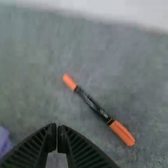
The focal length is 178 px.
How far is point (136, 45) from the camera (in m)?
0.292
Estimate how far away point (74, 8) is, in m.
0.305
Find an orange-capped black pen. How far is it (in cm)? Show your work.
Pixel: (99, 110)
Edges: (63, 74), (134, 144)
Apparent span = √((134 − 63)² + (144 − 74)²) = 100 px
True span ≈ 13.8 cm
Depth = focal length × true span ÷ apparent span = 178 × 13.8 ÷ 100 = 24.6 cm
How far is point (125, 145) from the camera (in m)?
0.246
